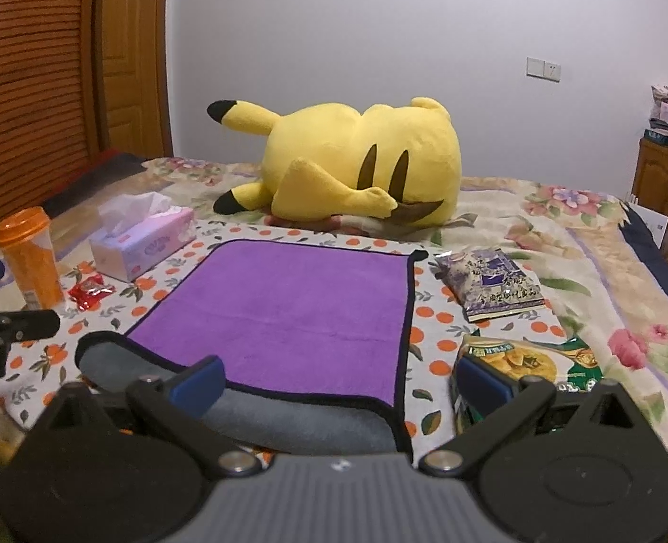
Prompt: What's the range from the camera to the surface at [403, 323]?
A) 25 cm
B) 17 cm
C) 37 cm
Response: C)

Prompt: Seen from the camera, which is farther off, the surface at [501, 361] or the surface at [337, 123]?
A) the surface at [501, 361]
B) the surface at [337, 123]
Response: B)

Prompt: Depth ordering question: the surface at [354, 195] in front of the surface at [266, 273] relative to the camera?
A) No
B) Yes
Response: A)

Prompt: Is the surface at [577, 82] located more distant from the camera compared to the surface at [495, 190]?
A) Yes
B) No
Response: A)

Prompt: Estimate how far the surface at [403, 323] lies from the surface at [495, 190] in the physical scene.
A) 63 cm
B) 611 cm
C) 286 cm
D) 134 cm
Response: A)

